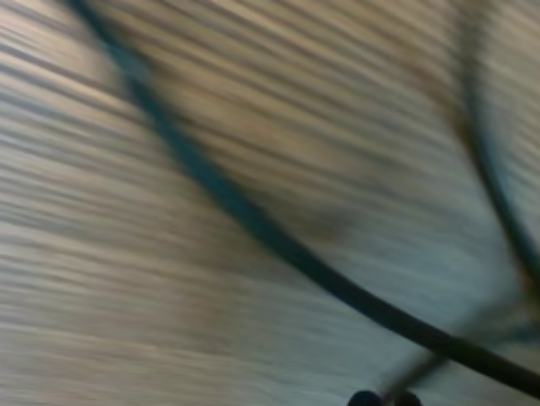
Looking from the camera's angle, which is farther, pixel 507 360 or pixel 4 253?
pixel 507 360

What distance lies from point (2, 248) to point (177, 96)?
3.5cm

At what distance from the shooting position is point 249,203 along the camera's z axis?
0.108 metres

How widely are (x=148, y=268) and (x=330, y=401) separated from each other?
4.8 cm

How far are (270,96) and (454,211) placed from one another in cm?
4.5

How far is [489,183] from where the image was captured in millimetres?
119

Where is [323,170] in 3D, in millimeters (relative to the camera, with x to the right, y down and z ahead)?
(10, -6, 110)

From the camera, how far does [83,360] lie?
4.30 inches

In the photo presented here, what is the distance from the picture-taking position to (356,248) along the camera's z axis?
0.116 metres

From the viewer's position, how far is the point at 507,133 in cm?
11.8

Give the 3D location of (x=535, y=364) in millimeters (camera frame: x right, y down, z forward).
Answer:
(65, 40, 138)

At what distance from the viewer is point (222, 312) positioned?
0.372 ft

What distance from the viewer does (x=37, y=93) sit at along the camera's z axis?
0.314 ft

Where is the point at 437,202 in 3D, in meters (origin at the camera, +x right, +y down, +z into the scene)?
(0.034, 0.000, 0.118)

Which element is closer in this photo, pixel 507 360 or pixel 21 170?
pixel 21 170

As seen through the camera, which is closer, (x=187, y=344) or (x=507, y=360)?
(x=187, y=344)

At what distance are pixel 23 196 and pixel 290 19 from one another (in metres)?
0.050

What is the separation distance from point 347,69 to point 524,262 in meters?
0.062

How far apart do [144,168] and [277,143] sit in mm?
22

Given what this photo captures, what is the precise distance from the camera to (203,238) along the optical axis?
0.355 feet

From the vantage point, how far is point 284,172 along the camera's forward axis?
4.27 inches
